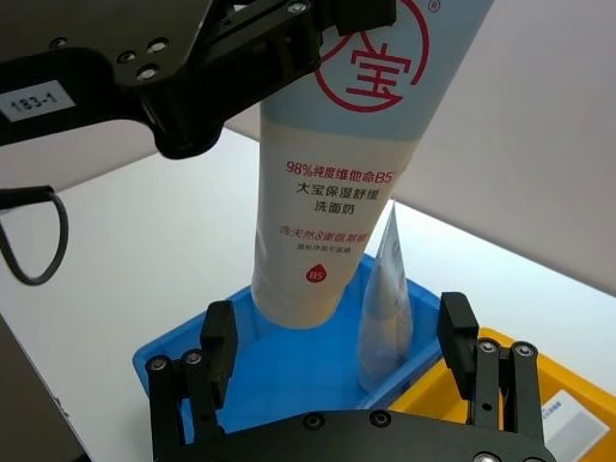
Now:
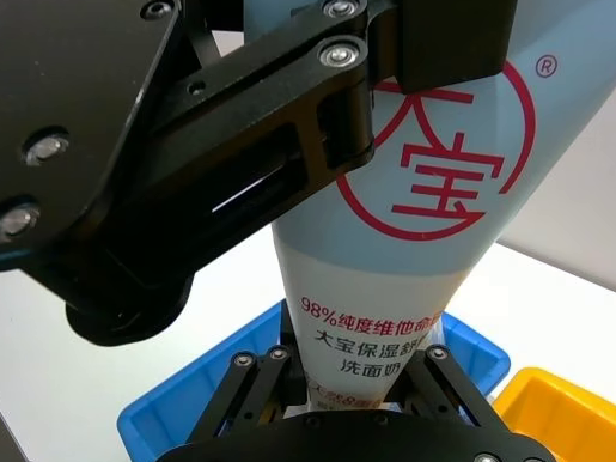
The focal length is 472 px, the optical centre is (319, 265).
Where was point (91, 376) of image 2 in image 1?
[109, 332]
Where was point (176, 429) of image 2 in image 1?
hidden
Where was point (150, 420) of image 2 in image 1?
hidden
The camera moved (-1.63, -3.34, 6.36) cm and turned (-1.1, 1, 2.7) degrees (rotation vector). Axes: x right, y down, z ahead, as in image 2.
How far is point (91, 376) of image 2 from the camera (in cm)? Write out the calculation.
Same point in image 1: (109, 332)
Lens distortion: small
With the camera's turn undone = (109, 332) rotated by (1.1, -1, -2.7) degrees = (103, 333)
Parallax in y = 333 - 376 = -43 px
Pixels from centre = 333 - 265 = 68 px
Depth = (focal length · move down - pixels from centre · move ahead) / parallax = (472 · (-3.34) - 68 · 6.36) / (-43) = (-1576.48 - 432.48) / (-43) = -2008.96 / (-43) = 46.7 cm
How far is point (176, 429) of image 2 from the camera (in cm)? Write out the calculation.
Same point in image 1: hidden, so can't triangulate
Depth by eye ≈ 37.6 cm
